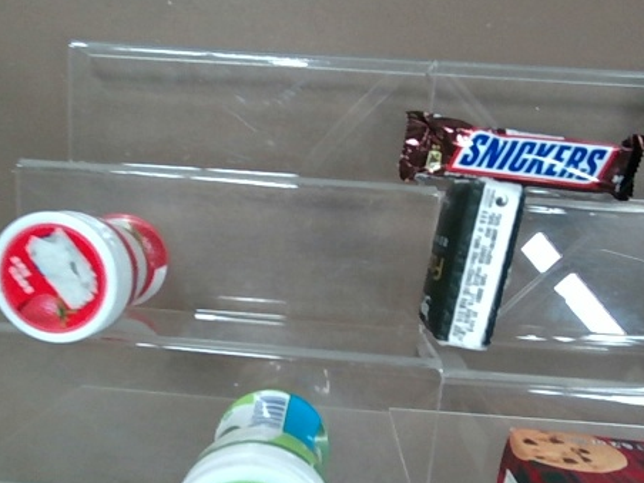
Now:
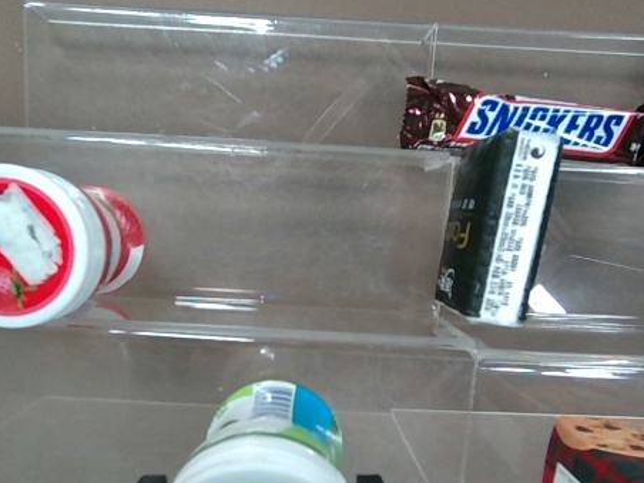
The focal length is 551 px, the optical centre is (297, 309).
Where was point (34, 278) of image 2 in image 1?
[75, 304]
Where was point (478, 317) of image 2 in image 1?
[446, 340]
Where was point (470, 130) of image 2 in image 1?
[463, 161]
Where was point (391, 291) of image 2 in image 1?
[382, 308]
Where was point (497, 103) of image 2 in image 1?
[488, 137]
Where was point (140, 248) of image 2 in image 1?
[163, 268]
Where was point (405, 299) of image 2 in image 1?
[394, 316]
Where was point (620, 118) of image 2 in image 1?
[603, 153]
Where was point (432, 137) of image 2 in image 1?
[428, 167]
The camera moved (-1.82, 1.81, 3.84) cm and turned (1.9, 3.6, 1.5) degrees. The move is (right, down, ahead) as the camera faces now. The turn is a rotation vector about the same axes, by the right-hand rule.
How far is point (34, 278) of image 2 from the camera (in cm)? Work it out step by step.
Same point in image 1: (75, 304)
Lens distortion: small
Without the rotation = (75, 304) rotated by (-1.9, -3.6, -1.5) degrees = (34, 329)
Parallax in y = 329 - 278 = 51 px
Pixels from centre = 329 - 309 = 20 px
Depth = (focal length * move down - pixels from centre * move ahead) / parallax = (551 * 1.81 - 20 * 3.84) / 51 = (997.31 - 76.8) / 51 = 920.51 / 51 = 18.0 cm
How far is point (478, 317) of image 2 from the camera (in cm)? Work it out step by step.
Same point in image 1: (446, 340)
Lens distortion: small
Without the rotation = (446, 340) rotated by (-1.9, -3.6, -1.5) degrees = (411, 354)
Parallax in x = 411 - 478 = -67 px
Pixels from centre = 411 - 297 = 114 px
Depth = (focal length * move right - pixels from centre * move ahead) / parallax = (551 * (-1.82) - 114 * 3.84) / (-67) = (-1002.82 - 437.76) / (-67) = -1440.58 / (-67) = 21.5 cm
